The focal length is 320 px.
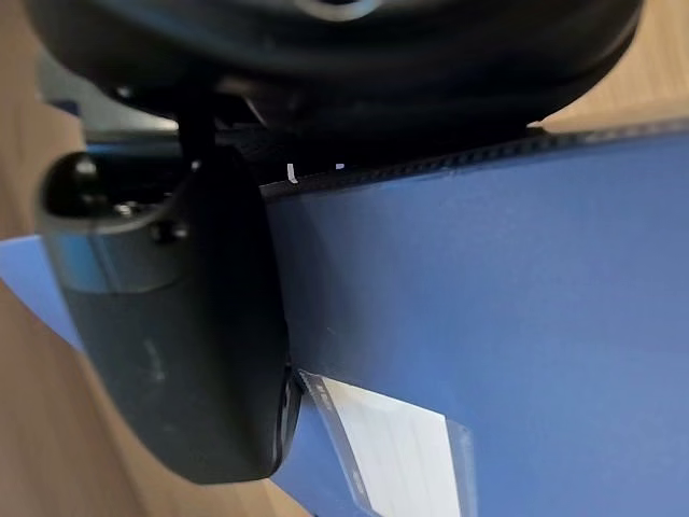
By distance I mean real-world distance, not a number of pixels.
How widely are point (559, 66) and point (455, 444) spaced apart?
3.43 inches

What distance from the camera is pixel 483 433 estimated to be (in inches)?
3.09

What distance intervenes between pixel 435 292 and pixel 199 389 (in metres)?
0.05

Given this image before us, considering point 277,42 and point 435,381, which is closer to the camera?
point 277,42

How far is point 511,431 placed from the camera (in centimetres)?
7.4

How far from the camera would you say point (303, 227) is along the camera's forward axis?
7.0 cm

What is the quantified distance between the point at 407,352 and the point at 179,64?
6.8cm

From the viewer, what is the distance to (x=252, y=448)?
7.5 centimetres

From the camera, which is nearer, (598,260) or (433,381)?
(598,260)

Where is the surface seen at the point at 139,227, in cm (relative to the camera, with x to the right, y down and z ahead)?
(-3.2, -0.5, 4.9)

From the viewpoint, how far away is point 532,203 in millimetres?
47

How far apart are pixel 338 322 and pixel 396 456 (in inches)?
2.19

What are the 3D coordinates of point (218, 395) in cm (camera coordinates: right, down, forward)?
(-2.8, 2.8, 6.8)

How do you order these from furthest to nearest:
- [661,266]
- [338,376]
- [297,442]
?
[297,442]
[338,376]
[661,266]

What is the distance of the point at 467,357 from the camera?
0.217ft

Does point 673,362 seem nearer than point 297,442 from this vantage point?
Yes

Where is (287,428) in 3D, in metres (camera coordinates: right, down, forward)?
(-0.018, 0.047, 0.092)

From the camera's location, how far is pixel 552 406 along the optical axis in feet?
0.21

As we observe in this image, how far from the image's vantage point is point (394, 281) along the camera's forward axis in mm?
65

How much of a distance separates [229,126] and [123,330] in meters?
0.04

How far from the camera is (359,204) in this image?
60mm

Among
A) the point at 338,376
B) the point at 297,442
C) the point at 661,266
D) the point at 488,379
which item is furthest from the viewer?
the point at 297,442

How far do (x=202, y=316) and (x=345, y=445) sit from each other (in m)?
0.08
